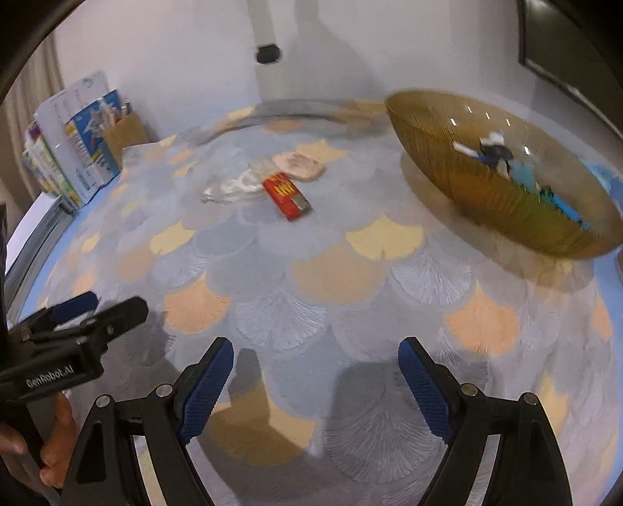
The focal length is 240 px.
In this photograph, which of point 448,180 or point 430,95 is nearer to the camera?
point 448,180

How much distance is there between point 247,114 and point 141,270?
258 mm

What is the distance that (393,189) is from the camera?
18.5 centimetres

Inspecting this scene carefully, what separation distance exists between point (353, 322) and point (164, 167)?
1.195 ft

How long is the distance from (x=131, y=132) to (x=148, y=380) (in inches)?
20.75

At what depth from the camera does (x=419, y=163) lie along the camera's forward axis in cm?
15.0

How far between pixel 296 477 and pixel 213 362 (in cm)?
6.9

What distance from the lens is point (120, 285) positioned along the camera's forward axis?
0.169 meters

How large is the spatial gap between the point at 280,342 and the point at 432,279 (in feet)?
0.315

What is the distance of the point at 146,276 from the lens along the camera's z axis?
169mm

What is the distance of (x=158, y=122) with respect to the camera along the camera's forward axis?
1.227 feet

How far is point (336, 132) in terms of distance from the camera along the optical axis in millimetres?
256

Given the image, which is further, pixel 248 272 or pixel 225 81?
pixel 225 81

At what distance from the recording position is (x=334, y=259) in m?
0.152

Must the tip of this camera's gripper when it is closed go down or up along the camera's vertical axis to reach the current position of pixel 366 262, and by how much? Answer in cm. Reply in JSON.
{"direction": "up", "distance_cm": 4.2}

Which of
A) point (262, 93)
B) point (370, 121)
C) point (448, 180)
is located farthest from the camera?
point (262, 93)

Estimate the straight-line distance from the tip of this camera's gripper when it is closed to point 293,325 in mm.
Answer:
14

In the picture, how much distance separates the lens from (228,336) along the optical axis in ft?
0.428

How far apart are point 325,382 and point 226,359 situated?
49 mm

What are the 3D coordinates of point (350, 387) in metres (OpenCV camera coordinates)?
(0.018, 0.056, 0.106)

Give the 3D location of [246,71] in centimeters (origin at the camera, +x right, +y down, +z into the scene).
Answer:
(-11.2, -33.9, 28.7)

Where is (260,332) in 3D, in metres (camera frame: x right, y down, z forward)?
(-0.030, 0.034, 0.130)

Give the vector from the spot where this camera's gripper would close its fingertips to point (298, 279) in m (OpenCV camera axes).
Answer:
(-0.010, -0.032, 0.018)

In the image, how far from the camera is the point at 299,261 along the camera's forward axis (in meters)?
0.155

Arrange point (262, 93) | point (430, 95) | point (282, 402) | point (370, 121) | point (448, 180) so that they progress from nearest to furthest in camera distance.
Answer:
point (282, 402) → point (448, 180) → point (430, 95) → point (370, 121) → point (262, 93)

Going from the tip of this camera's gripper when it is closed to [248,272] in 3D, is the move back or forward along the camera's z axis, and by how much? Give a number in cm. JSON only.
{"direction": "forward", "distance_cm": 2.6}

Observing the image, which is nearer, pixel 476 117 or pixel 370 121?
pixel 476 117
